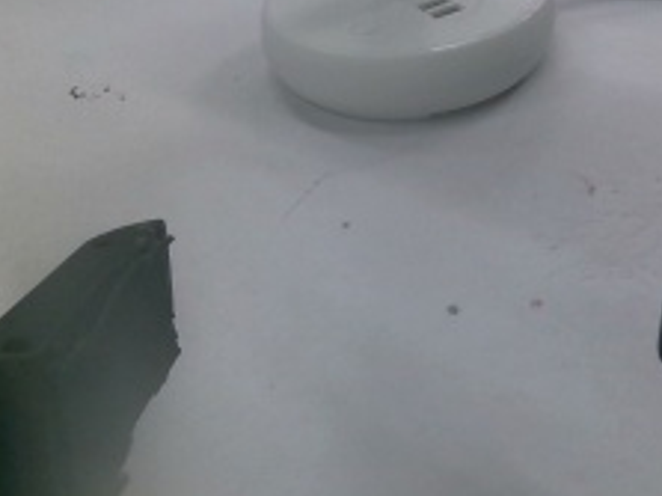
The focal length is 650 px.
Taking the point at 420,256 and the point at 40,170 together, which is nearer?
the point at 420,256

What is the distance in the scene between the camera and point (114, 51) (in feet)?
1.009

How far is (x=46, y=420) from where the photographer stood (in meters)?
0.068

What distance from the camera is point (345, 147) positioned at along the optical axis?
22.9 centimetres

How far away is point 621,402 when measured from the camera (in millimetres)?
146

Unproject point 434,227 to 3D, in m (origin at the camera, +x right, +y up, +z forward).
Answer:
(0.031, 0.006, 0.194)

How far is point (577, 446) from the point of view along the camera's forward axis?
0.140m

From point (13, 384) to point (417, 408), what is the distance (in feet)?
0.338

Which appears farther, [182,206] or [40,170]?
[40,170]

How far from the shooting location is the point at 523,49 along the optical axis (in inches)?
8.86

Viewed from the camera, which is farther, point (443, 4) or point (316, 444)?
point (443, 4)

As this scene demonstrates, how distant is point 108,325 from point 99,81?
0.239 m

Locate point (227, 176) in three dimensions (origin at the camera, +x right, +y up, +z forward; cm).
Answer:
(-3.6, 2.5, 22.6)

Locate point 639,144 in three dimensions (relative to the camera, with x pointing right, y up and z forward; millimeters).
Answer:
(103, 35, 209)

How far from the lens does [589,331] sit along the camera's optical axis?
16.0 centimetres

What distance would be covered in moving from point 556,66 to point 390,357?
15.1 cm

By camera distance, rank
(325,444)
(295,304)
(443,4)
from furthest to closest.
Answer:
(443,4) → (295,304) → (325,444)

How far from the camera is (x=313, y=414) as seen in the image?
0.155 meters

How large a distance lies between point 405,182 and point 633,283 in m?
0.077

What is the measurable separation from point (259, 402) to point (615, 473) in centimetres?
8.1

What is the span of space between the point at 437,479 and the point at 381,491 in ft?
0.040

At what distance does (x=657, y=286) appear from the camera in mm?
167

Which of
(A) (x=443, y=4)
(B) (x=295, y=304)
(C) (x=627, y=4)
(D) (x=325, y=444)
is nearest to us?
(D) (x=325, y=444)
